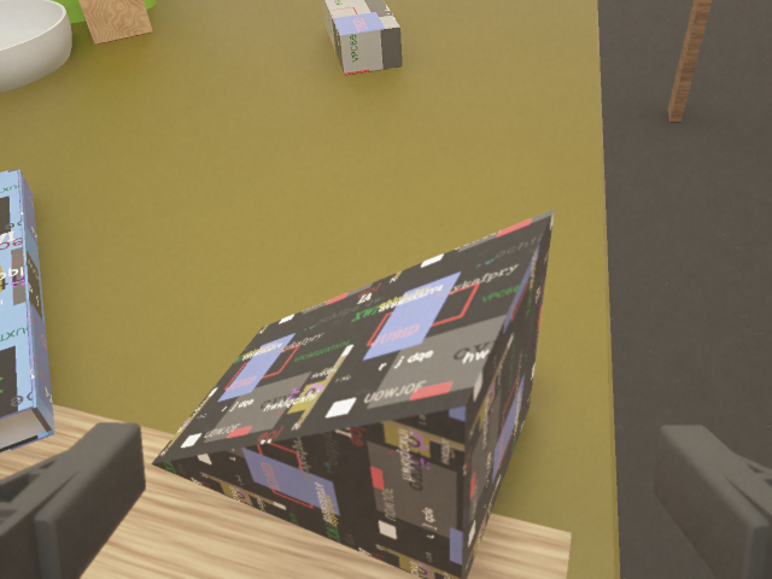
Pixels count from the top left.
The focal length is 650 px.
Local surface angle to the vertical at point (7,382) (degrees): 90°
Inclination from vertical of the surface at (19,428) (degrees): 0°
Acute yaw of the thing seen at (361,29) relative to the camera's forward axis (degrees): 8°
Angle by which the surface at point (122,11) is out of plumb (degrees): 0°
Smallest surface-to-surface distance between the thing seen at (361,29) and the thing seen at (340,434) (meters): 0.254 m
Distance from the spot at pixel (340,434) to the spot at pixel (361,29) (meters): 0.362 m
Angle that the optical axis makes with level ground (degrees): 42°
